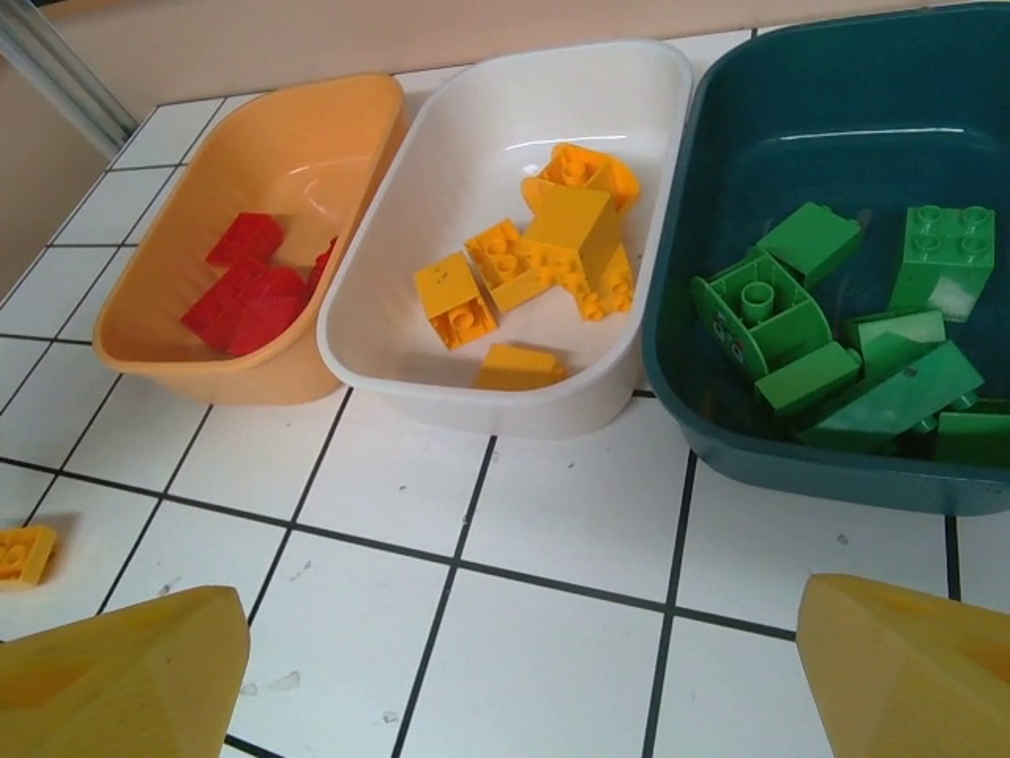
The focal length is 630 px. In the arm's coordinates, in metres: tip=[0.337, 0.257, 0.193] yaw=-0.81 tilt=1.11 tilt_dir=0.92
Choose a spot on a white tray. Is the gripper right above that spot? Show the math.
White tray: pixel (647, 158)
Where the gripper would land: (660, 743)
Offset right in the image ≈ 0.042 m (measured in the arm's xy plane; from this camera angle, the point appears left of the landing spot)
Offset up in the image ≈ 0.311 m
Image right, in the arm's axes = (cos(yaw), sin(yaw)) = (cos(-0.81), sin(-0.81)) = (0.689, -0.724)
Image up, in the arm's axes = (-sin(yaw), cos(yaw)) = (0.724, 0.689)
Move = offset right × image right + offset up × image up = 0.042 × (0.689, -0.724) + 0.311 × (0.724, 0.689) = (0.254, 0.184) m
Target = tip + move = (0.337, 0.257) + (0.254, 0.184) = (0.591, 0.441) m
Distance to move = √(0.254² + 0.184²) = 0.314 m
Lined up (within 0.02 m)? 0.314 ≥ 0.02, so no
